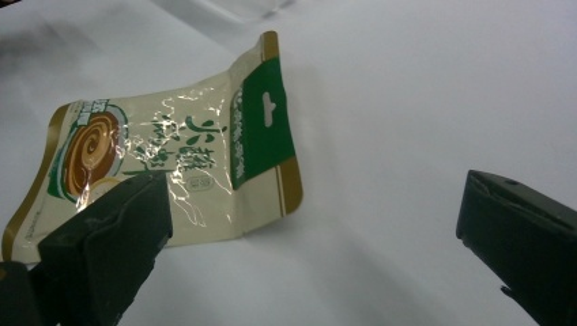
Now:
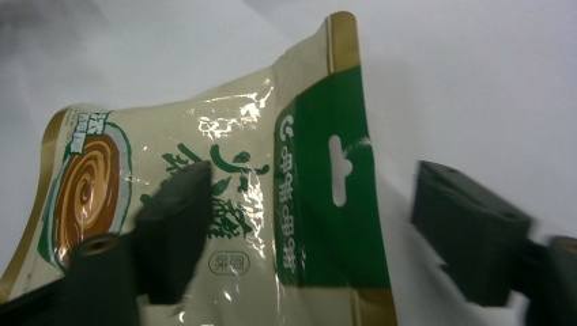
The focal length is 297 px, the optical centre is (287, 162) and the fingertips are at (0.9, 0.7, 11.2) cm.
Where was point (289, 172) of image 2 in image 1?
[240, 121]
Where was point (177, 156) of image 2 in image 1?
[161, 123]
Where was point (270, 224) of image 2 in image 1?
[227, 158]
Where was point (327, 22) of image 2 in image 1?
[261, 37]
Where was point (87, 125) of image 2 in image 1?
[92, 107]
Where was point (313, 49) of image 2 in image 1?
[253, 53]
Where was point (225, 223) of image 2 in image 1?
[196, 160]
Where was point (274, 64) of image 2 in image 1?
[229, 69]
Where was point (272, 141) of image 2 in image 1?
[229, 111]
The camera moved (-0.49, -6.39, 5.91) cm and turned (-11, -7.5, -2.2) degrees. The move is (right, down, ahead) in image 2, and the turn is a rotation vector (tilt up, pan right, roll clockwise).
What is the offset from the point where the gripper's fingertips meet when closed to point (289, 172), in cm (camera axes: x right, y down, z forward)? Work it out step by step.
In image 1: (240, 121)
Lens distortion: small
With the camera's turn undone = (240, 121) rotated by (11, 7.5, 2.2) degrees = (281, 60)
Disparity in y = 60 - 172 = -112 px
Pixels from centre = 60 - 162 = -102 px
Depth = (focal length × move down - pixels from centre × move ahead) / disparity = (297 × (-6.39) - (-102) × 5.91) / (-112) = (-1897.83 - (-602.82)) / (-112) = -1295.01 / (-112) = 11.6 cm
Right of the camera = (x - centre x) × depth / focal length = (289 - 287) × 11.6 / 297 = 0.1 cm
Down from the camera = (y - centre y) × depth / focal length = (172 - 162) × 11.6 / 297 = 0.4 cm
From the fingertips = (right, down, depth) - fingertips = (0.1, 0.4, 11.6) - (0.9, 0.7, 11.2) = (-0.8, -0.3, 0.4) cm
Between the fingers? yes
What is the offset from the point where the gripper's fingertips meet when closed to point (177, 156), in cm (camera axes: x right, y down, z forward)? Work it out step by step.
In image 1: (161, 123)
Lens distortion: small
With the camera's turn undone = (161, 123) rotated by (11, 7.5, 2.2) degrees = (203, 62)
Disparity in y = 62 - 156 = -94 px
Pixels from centre = 62 - 162 = -100 px
Depth = (focal length × move down - pixels from centre × move ahead) / disparity = (297 × (-6.39) - (-100) × 5.91) / (-94) = (-1897.83 - (-591)) / (-94) = -1306.83 / (-94) = 13.9 cm
Right of the camera = (x - centre x) × depth / focal length = (177 - 287) × 13.9 / 297 = -5.1 cm
Down from the camera = (y - centre y) × depth / focal length = (156 - 162) × 13.9 / 297 = -0.3 cm
From the fingertips = (right, down, depth) - fingertips = (-5.1, -0.3, 13.9) - (0.9, 0.7, 11.2) = (-6.0, -1.0, 2.7) cm
Between the fingers? no
